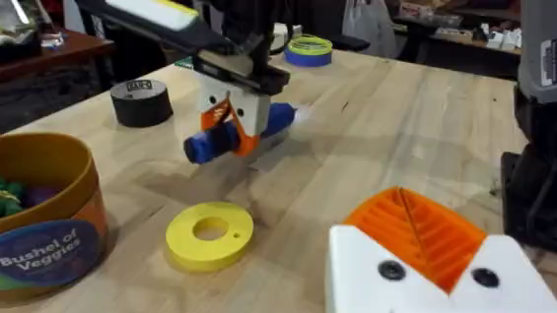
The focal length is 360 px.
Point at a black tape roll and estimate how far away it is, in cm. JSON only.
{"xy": [138, 100], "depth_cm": 55.0}
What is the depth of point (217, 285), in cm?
33.6
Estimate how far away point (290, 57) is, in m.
0.85
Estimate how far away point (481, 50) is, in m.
1.71
